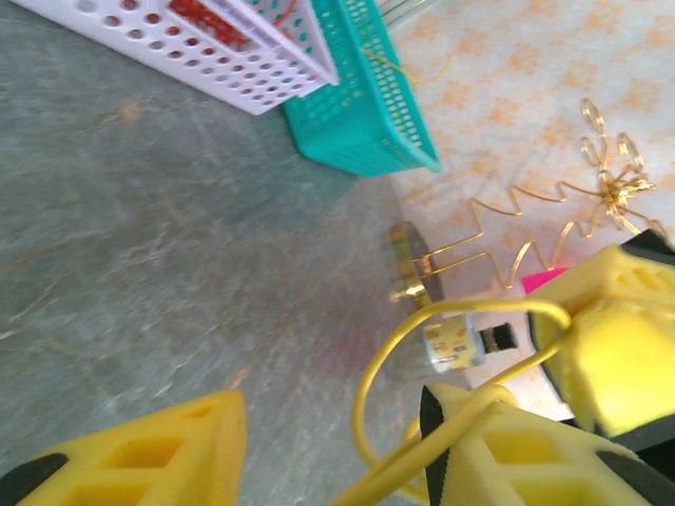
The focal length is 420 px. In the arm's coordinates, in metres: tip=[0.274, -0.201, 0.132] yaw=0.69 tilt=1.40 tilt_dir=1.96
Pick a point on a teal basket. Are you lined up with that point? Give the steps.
Teal basket: at (362, 127)
Spot straight below the gripper: (32, 486)
Gap right in the picture: about 0.097 m
Gap up in the picture: about 0.306 m
Picture right, in the arm's axes = (cos(yaw), sin(yaw)) = (cos(0.69), sin(0.69)) = (0.771, 0.637)
Picture up, in the arm's axes = (-sin(yaw), cos(yaw)) = (-0.637, 0.771)
Move = gap right * picture right + gap up * picture up = 0.097 * (0.771, 0.637) + 0.306 * (-0.637, 0.771) = (-0.120, 0.298) m
New position = tip + move = (0.274, -0.201) + (-0.120, 0.298) = (0.154, 0.097) m
Length of the move = sqrt((-0.120)^2 + 0.298^2) = 0.321 m
Lined up (within 0.02 m)? 0.321 >= 0.02, so no
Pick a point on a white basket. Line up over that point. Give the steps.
White basket: at (280, 65)
Spot straight below the gripper: (32, 486)
Gap right in the picture: about 0.003 m
Gap up in the picture: about 0.269 m
Picture right, in the arm's axes = (cos(yaw), sin(yaw)) = (cos(0.69), sin(0.69)) = (0.771, 0.637)
Picture up, in the arm's axes = (-sin(yaw), cos(yaw)) = (-0.637, 0.771)
Move = gap right * picture right + gap up * picture up = 0.003 * (0.771, 0.637) + 0.269 * (-0.637, 0.771) = (-0.169, 0.209) m
New position = tip + move = (0.274, -0.201) + (-0.169, 0.209) = (0.105, 0.008) m
Length of the move = sqrt((-0.169)^2 + 0.209^2) = 0.269 m
Lined up before the move (within 0.02 m)? 0.269 >= 0.02, so no
